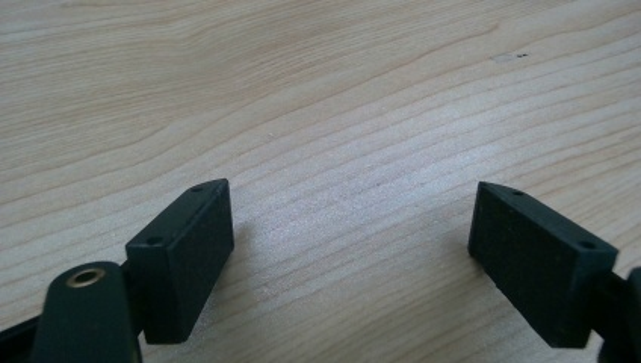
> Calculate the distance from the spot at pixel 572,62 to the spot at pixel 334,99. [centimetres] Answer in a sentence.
It comes to 11.1 cm.
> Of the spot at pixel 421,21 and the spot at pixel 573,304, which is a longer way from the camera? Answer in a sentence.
I think the spot at pixel 421,21.
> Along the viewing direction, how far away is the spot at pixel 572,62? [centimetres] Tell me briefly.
14.8 cm or so.
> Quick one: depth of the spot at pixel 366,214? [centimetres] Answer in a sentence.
Its depth is about 11.5 cm.
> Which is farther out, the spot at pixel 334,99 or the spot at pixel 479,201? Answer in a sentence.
I think the spot at pixel 334,99.
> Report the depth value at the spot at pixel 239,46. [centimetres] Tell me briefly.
Roughly 15.0 cm.
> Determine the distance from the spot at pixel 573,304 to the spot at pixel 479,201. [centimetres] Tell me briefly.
About 3.2 cm, straight-line.
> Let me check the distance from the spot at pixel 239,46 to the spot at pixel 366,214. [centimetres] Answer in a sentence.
My estimate is 9.7 cm.
